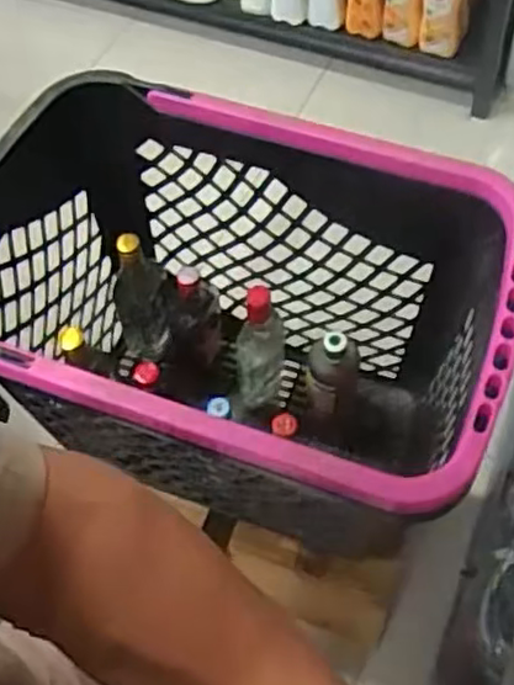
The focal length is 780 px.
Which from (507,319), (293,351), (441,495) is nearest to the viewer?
(441,495)

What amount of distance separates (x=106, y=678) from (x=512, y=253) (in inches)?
21.42

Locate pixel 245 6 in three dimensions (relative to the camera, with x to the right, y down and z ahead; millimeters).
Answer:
(-30, -869, 1939)

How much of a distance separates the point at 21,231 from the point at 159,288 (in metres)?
0.264

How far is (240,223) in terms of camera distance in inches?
38.59

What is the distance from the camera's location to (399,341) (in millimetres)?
1072

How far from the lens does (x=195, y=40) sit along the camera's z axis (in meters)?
2.119

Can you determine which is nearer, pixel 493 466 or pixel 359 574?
pixel 359 574

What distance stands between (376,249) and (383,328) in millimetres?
160

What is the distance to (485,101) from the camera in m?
1.890

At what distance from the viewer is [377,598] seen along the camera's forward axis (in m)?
1.091

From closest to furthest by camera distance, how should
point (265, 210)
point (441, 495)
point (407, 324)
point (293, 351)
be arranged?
point (441, 495) < point (265, 210) < point (407, 324) < point (293, 351)

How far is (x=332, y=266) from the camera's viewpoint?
3.232ft

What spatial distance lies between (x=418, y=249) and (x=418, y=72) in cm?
114.8

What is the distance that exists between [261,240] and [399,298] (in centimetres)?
19.3

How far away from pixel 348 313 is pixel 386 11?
1009mm

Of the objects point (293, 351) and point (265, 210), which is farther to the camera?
point (293, 351)

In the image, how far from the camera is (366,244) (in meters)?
0.930

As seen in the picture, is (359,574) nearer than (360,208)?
No

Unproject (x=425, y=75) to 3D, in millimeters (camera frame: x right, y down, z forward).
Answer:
(425, -671, 1885)

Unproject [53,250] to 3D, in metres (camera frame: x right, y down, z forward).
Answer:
(-0.250, -0.114, 0.962)

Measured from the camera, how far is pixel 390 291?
99.0 centimetres

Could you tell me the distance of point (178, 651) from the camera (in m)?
0.339
